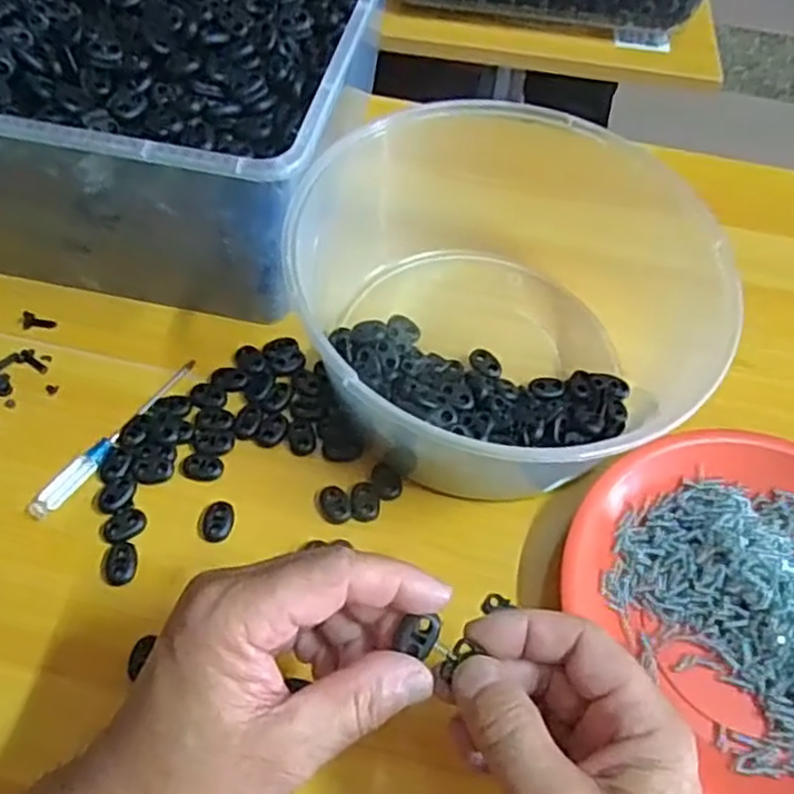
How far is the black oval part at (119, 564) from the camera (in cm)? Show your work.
Edges: (119, 542), (119, 587)
Real span across the view ≈ 2.2 cm
Span in the image = 587 - 542 = 45 px
Focal length ≈ 760 px
Depth = focal length × real span / span in the image = 760 × 2.2 / 45 = 37.2 cm
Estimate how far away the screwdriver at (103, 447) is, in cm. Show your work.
Edges: (33, 516), (190, 360)
Real span across the view ≈ 12.2 cm
Span in the image = √((190 - 33)² + (516 - 360)²) = 221 px
Depth = focal length × real span / span in the image = 760 × 12.2 / 221 = 42.0 cm
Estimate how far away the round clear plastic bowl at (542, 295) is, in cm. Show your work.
Edges: (290, 300), (744, 300)
Real span across the view ≈ 25.3 cm
Span in the image = 744 - 290 = 454 px
Depth = focal length × real span / span in the image = 760 × 25.3 / 454 = 42.4 cm
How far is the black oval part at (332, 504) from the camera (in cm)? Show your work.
Edges: (334, 485), (334, 524)
Real span across the view ≈ 2.1 cm
Span in the image = 524 - 485 = 39 px
Depth = focal length × real span / span in the image = 760 × 2.1 / 39 = 40.9 cm
